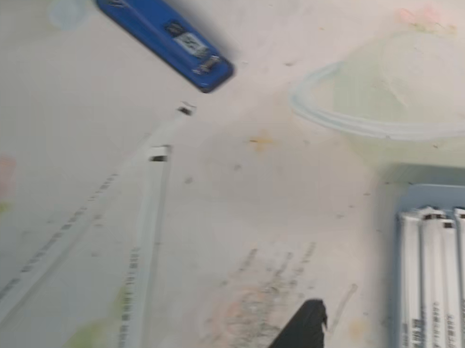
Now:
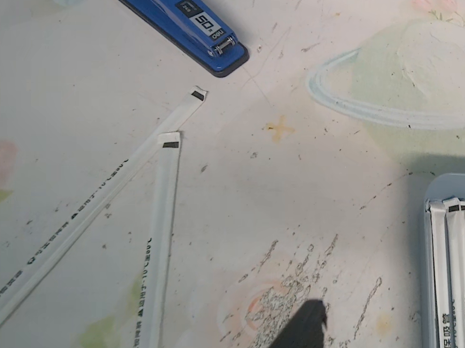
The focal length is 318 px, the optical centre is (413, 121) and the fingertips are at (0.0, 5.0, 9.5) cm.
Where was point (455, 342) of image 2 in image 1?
[424, 346]
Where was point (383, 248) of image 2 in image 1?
[358, 256]
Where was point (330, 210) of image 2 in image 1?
[309, 219]
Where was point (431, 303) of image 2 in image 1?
[401, 309]
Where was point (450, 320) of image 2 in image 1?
[419, 325]
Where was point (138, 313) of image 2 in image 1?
[122, 317]
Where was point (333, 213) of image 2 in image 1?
[311, 222]
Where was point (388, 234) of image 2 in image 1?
[363, 242]
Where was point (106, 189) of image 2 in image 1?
[96, 201]
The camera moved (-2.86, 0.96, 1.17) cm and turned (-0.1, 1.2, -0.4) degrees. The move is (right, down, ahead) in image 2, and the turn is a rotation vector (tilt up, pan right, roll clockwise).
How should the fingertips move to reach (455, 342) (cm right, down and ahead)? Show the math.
In image 1: (424, 346)
Lens distortion: small
Corrected for the turn = (424, 346) rotated by (0.1, -1.2, 0.4) degrees = (416, 345)
Parallax in x = 416 − 455 = -39 px
Pixels from centre = 416 − 413 = 3 px
Depth = (focal length × move right − pixels from centre × move ahead) / parallax = (318 × (-2.86) − 3 × 1.17) / (-39) = (-909.48 − 3.51) / (-39) = -912.99 / (-39) = 23.4 cm
Right of the camera ≈ 3.1 cm
Down from the camera ≈ 15.2 cm
From the fingertips = (right, down, depth) − fingertips = (3.1, 15.2, 23.4) − (0.0, 5.0, 9.5) = (3.1, 10.2, 13.9) cm
Would closing now pinch that exact spot? no
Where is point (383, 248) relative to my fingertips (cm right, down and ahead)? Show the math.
In image 1: (358, 256)
Lens distortion: small
Corrected for the turn = (358, 256) rotated by (0.1, -1.2, 0.4) degrees = (350, 255)
Parallax in x = 350 − 383 = -33 px
Pixels from centre = 350 − 413 = -63 px
Depth = (focal length × move right − pixels from centre × move ahead) / parallax = (318 × (-2.86) − (-63) × 1.17) / (-33) = (-909.48 − (-73.71)) / (-33) = -835.77 / (-33) = 25.3 cm
Right of the camera ≈ -2.4 cm
Down from the camera ≈ 9.5 cm
From the fingertips = (right, down, depth) − fingertips = (-2.4, 9.5, 25.3) − (0.0, 5.0, 9.5) = (-2.4, 4.5, 15.8) cm
Would closing now pinch that exact spot? no
